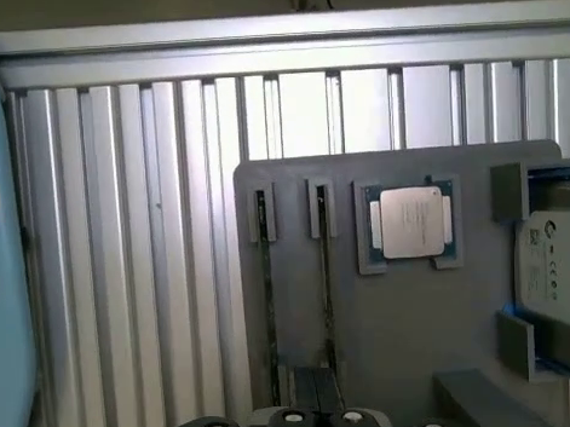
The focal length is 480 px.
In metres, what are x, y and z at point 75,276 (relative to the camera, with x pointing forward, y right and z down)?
(0.308, -0.138, 0.041)

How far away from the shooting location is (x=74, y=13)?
1.135 metres

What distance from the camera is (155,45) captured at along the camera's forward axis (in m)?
0.308

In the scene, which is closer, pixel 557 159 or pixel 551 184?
pixel 551 184

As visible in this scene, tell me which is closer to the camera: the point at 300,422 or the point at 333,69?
the point at 300,422

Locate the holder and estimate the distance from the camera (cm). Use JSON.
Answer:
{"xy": [421, 353], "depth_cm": 30.3}

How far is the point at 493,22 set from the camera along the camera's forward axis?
0.310 meters

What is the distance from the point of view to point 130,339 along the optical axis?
12.11 inches

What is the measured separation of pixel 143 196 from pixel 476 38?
23.8 centimetres

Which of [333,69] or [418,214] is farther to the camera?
[333,69]

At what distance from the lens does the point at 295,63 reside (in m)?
0.309

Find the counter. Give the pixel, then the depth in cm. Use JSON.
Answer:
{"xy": [132, 246], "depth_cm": 31.0}

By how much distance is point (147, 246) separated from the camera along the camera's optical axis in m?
0.310

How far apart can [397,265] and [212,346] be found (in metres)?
0.131

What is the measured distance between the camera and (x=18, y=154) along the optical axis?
30.6 cm

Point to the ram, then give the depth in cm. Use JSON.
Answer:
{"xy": [266, 305], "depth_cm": 30.1}

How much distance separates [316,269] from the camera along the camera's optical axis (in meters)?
0.301

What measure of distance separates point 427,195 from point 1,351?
26.7cm

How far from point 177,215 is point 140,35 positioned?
117 millimetres

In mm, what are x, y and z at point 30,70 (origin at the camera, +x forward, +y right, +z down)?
(307, -164, -92)
